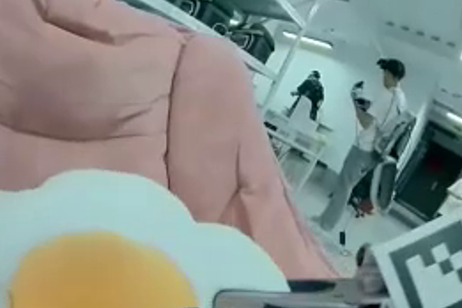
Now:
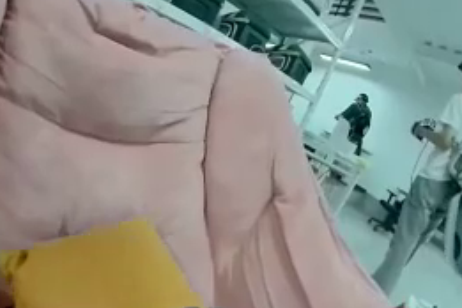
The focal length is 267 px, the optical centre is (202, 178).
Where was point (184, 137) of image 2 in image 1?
[145, 129]
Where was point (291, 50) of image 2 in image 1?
[254, 29]
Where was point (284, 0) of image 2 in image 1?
out of view
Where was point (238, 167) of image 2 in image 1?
[201, 159]
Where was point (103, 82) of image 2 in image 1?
[55, 76]
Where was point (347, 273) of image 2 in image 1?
[312, 263]
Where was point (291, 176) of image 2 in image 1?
[256, 167]
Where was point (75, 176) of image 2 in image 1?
[30, 180]
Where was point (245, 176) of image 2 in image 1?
[208, 168]
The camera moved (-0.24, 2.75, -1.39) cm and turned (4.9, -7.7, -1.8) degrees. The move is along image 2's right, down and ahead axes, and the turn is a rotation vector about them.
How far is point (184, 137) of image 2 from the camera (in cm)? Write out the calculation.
In image 1: (145, 129)
Lens distortion: small
With the camera's turn undone = (145, 129) rotated by (-4.9, 7.7, 1.8) degrees = (183, 152)
Parallax in y = 152 - 137 = 15 px
Pixels from centre = 152 - 178 = -26 px
Depth = (focal length × move down - pixels from centre × move ahead) / parallax = (267 × 2.75 - (-26) × (-1.39)) / 15 = (734.25 - 36.14) / 15 = 698.11 / 15 = 46.5 cm
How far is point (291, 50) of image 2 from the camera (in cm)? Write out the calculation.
In image 1: (254, 29)
Lens distortion: too large to triangulate
Estimated depth ≈ 166.7 cm
